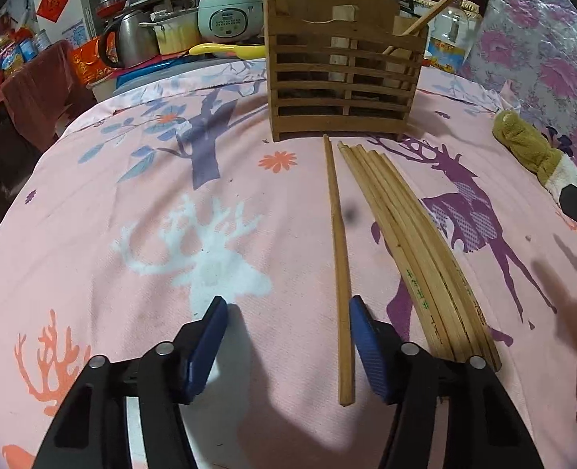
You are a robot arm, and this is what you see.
the point at (x=398, y=360) camera range (centimetres): 7.0
the point at (x=113, y=161) depth from viewpoint (centimetres): 20.2
far object the point at (x=284, y=131) vs the point at (x=216, y=442): point at (x=284, y=131)
the point at (x=395, y=369) camera range (centimetres): 6.7
the point at (x=146, y=185) distance to camera (centimetres): 17.5
camera range to the point at (x=370, y=365) (centimetres): 8.1
